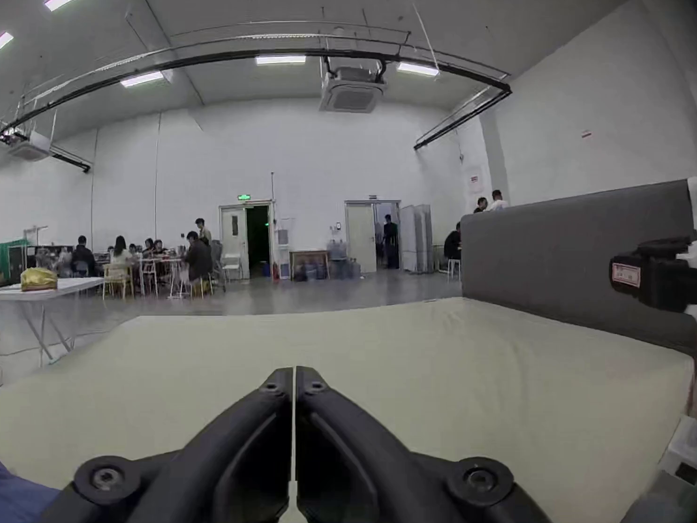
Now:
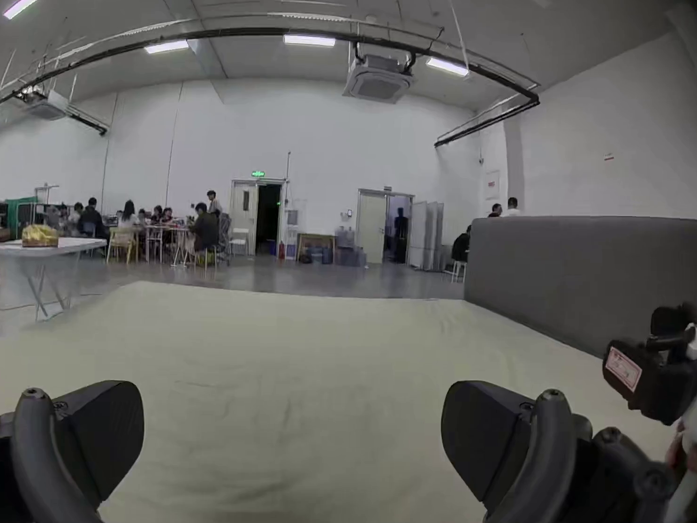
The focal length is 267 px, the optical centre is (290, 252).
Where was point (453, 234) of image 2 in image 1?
[443, 234]
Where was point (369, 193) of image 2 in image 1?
[355, 204]
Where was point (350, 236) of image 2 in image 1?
[342, 249]
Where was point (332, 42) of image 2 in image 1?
[303, 59]
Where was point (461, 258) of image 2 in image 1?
[454, 255]
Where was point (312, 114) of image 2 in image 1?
[291, 132]
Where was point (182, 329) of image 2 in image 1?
[192, 359]
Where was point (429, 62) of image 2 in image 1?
[400, 67]
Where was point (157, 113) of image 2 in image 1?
[138, 146]
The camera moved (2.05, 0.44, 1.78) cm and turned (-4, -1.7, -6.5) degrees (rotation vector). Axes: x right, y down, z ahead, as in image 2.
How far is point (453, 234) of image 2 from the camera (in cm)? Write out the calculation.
Same point in image 1: (443, 234)
Lens distortion: too large to triangulate
Depth ~ 721.8 cm
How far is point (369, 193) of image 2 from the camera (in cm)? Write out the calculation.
Same point in image 1: (355, 204)
Lens distortion: small
Without the rotation = (355, 204) rotated by (4, 1.7, 6.5) degrees = (371, 192)
Disparity in x = 371 - 369 = 2 px, too small to triangulate
Depth ~ 721.7 cm
